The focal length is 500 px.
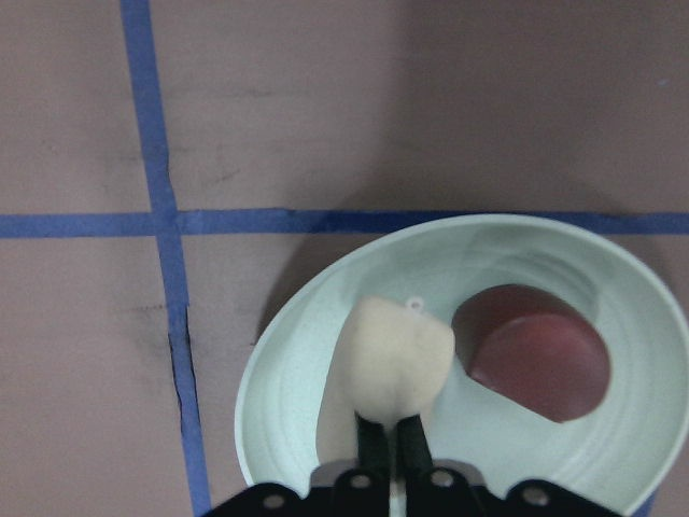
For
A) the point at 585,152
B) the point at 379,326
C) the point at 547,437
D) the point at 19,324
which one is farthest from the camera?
the point at 547,437

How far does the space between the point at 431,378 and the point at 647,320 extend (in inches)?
4.35

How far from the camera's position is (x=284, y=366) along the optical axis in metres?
0.220

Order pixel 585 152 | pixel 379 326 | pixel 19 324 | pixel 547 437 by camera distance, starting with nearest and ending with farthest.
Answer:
pixel 379 326
pixel 585 152
pixel 19 324
pixel 547 437

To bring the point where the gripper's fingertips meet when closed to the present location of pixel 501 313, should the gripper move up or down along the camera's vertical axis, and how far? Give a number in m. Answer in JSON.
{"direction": "up", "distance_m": 0.037}

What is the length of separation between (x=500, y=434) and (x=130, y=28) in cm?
23.7

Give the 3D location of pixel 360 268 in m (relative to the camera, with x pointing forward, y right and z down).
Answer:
(0.198, 0.004, 0.004)

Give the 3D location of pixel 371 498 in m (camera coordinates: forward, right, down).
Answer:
(0.107, 0.005, 0.052)

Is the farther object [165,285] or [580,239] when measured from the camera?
[165,285]

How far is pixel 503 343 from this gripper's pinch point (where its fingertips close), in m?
0.057

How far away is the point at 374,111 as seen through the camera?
0.614 ft

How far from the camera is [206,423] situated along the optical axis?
0.241 meters

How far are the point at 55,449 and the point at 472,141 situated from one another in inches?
9.59

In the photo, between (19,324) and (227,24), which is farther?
(19,324)

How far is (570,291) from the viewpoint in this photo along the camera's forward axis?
0.214 m

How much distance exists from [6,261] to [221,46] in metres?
0.126

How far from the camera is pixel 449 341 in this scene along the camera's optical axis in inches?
6.43

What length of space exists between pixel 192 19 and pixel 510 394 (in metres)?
0.180

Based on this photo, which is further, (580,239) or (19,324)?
(19,324)

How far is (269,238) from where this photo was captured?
0.205 meters

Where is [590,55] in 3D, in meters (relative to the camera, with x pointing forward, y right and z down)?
(0.182, 0.088, -0.074)

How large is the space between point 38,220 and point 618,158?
9.17 inches

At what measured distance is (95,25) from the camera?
6.79 inches

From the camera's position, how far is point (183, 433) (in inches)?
9.58

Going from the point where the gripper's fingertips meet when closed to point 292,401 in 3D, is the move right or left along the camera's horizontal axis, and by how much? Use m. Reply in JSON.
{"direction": "left", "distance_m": 0.038}

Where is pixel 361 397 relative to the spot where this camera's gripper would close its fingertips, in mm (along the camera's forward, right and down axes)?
(-4, -8, -14)

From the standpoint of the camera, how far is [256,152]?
0.629 feet
